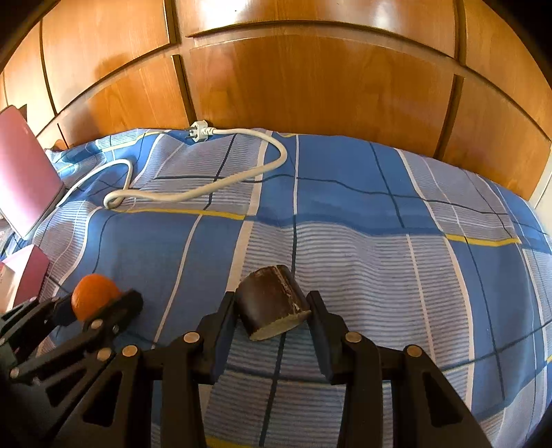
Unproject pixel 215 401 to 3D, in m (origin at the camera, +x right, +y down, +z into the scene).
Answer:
(-0.030, 0.086, 0.087)

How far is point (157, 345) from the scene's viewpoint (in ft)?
0.350

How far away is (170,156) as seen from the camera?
0.788 ft

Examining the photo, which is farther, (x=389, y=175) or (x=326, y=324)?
(x=389, y=175)

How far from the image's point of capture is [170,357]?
6.1 centimetres

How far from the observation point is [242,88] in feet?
0.750

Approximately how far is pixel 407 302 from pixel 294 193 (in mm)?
119

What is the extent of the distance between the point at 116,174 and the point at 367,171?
0.333 m

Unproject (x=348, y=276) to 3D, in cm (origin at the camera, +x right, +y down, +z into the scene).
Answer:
(4.9, 2.3, 12.8)

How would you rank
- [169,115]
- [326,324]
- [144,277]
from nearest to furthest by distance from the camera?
[326,324], [144,277], [169,115]

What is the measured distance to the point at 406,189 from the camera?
18.1 cm

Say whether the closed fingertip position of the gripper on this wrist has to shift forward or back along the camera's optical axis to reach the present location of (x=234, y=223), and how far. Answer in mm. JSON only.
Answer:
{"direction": "forward", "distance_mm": 32}

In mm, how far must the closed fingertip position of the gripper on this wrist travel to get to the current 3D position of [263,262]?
25

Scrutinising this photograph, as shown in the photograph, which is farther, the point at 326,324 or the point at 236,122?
the point at 236,122

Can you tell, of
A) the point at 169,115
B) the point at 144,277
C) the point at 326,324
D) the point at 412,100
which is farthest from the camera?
the point at 169,115

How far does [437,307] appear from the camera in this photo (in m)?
0.107

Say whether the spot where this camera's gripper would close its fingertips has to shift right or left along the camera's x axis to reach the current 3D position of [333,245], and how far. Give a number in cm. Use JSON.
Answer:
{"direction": "right", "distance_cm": 4.1}

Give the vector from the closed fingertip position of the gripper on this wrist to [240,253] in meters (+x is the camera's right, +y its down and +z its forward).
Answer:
(-0.022, -0.027, 0.016)

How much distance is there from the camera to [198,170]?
0.668ft

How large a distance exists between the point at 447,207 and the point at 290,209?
0.170m

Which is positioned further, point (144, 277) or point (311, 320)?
point (144, 277)

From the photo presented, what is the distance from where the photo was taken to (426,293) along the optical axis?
11.5cm

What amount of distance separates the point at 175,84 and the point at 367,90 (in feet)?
0.877

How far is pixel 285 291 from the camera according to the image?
0.318 feet

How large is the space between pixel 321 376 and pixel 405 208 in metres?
0.156

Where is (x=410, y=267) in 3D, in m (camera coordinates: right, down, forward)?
(0.100, 0.019, 0.129)
